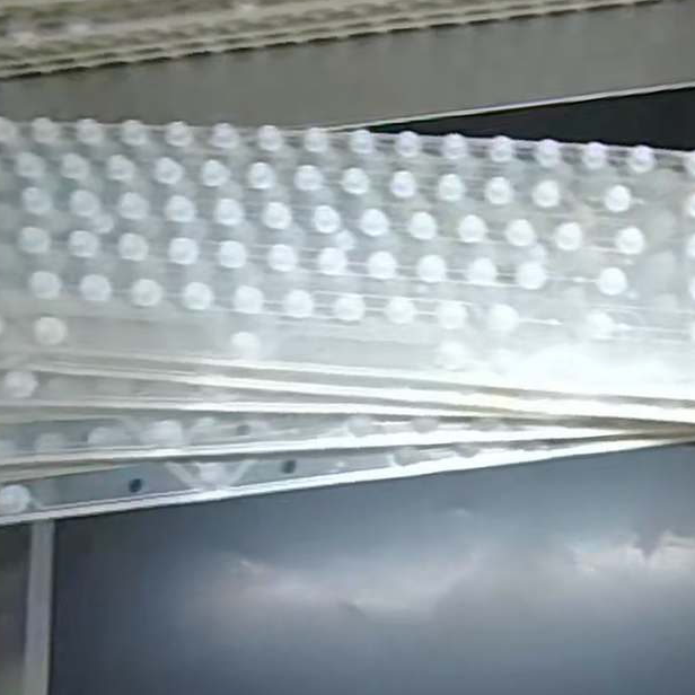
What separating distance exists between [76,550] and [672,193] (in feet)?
0.866

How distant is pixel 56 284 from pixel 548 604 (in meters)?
0.217

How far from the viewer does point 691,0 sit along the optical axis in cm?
40.6

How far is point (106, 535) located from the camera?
0.314 meters

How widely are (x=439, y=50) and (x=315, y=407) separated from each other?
0.685 feet

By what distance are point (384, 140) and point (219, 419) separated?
133mm

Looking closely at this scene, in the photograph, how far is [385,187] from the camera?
0.346 m

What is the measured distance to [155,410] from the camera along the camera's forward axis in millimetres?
328

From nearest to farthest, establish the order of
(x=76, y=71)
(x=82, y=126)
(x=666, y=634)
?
(x=666, y=634) → (x=82, y=126) → (x=76, y=71)

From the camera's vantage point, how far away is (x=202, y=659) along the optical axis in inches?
11.39

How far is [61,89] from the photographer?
1.410ft

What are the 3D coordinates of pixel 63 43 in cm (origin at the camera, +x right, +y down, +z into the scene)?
(-12.3, -13.4, 41.2)

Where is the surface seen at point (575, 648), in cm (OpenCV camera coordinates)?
(7.8, 10.3, 27.5)

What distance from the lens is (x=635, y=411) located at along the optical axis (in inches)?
11.56

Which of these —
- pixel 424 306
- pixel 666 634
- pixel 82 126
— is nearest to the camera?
pixel 666 634

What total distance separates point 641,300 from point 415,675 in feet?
0.523

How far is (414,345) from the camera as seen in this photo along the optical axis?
0.310 m

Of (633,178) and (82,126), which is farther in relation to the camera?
(82,126)

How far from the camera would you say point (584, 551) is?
0.947ft

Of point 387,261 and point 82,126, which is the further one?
point 82,126

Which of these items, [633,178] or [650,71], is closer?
[633,178]

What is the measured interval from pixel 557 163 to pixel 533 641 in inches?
7.46

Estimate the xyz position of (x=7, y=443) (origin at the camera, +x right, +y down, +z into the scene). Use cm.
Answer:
(-12.4, 3.7, 33.4)
